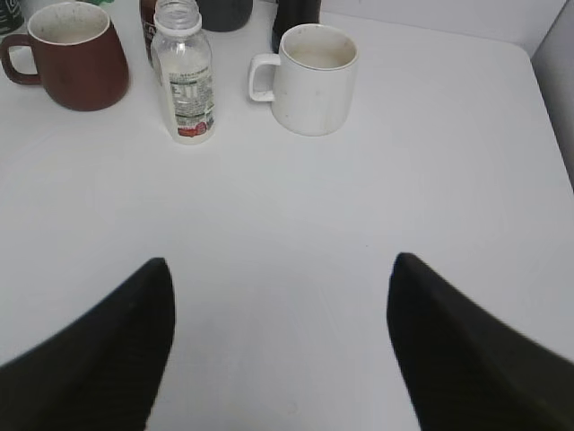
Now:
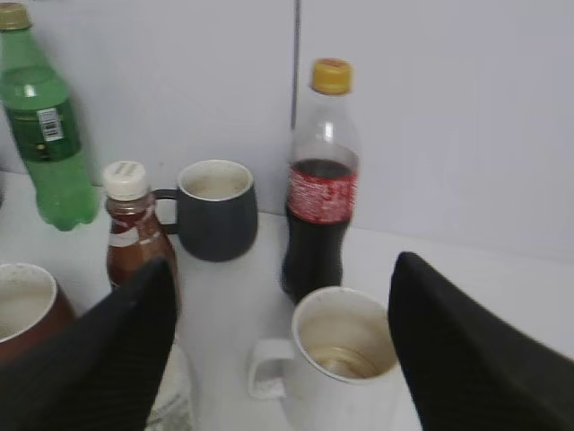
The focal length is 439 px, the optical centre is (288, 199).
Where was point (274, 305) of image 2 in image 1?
hidden
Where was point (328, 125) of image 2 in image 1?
out of view
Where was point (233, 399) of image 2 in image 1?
[239, 107]
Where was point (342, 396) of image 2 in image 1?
[312, 81]
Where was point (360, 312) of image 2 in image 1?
[328, 41]
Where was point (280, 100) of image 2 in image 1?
out of view
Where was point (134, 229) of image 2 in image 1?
out of view
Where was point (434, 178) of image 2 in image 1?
out of view
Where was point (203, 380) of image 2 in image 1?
[216, 98]
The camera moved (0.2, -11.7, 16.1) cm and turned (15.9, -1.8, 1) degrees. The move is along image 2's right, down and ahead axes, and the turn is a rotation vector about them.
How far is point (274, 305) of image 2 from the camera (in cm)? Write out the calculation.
In image 1: hidden, so can't triangulate
Estimated depth ≈ 42.0 cm
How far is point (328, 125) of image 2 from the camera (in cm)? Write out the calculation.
In image 1: out of view, so can't triangulate
Estimated depth ≈ 33.4 cm
